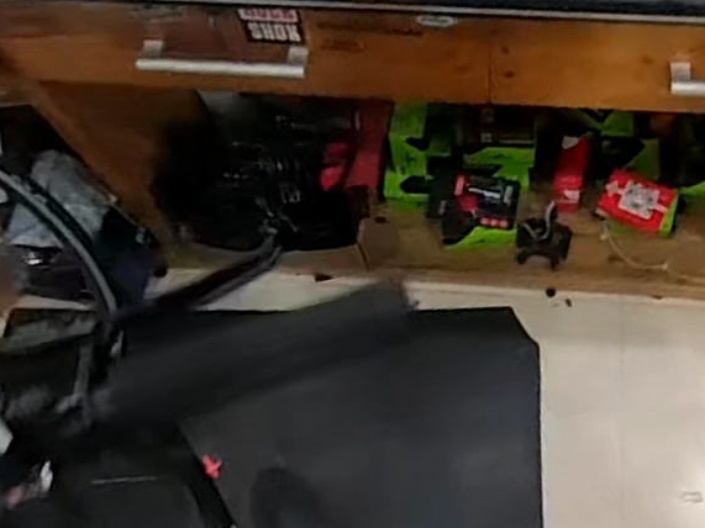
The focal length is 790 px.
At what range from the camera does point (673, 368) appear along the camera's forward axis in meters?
1.426

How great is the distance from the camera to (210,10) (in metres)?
0.836

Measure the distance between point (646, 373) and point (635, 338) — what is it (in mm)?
69

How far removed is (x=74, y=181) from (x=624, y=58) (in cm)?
95.7

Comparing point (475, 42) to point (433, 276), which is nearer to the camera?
point (475, 42)

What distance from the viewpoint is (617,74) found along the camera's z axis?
0.802 meters

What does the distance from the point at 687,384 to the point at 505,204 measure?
1.585ft

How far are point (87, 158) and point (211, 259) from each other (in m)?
0.282

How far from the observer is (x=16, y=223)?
4.415 ft

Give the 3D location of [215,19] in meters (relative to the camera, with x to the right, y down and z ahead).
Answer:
(-0.137, -0.254, 0.842)

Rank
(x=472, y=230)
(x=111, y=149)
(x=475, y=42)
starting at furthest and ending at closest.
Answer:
(x=472, y=230) → (x=111, y=149) → (x=475, y=42)

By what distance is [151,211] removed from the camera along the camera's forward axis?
135.8 centimetres

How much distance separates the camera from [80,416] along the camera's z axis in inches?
14.07

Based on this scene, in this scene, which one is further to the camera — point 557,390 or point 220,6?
point 557,390

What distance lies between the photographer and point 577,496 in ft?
4.448

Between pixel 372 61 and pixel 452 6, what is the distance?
158mm

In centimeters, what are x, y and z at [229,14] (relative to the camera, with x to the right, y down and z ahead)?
(-12.2, -25.9, 83.8)

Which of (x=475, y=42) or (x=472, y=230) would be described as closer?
(x=475, y=42)

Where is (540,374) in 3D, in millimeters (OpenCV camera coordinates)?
(352, 204, 1436)

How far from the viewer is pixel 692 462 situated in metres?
1.359

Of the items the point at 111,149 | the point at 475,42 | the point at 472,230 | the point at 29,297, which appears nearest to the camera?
the point at 475,42

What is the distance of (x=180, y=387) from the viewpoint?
4.817 ft

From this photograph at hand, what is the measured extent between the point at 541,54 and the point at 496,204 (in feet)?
1.952
